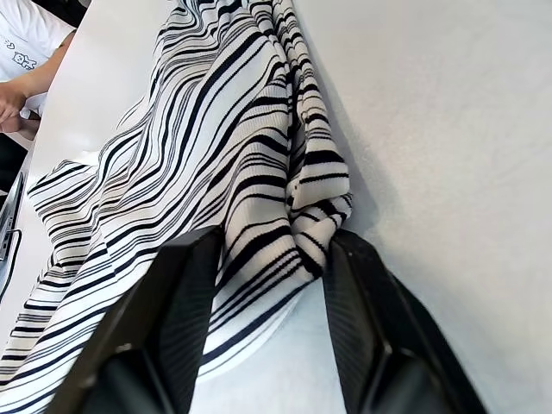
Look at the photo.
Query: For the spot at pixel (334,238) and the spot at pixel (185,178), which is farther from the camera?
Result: The spot at pixel (185,178)
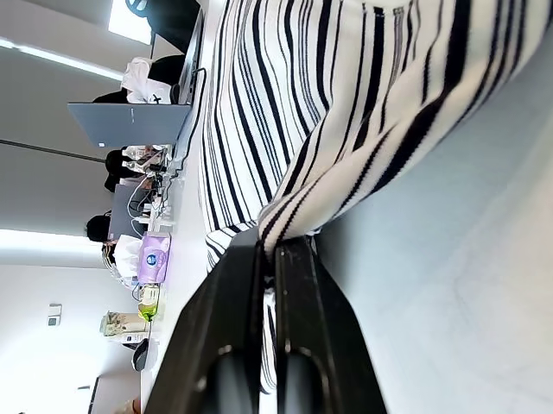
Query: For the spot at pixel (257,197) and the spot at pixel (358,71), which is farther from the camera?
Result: The spot at pixel (257,197)
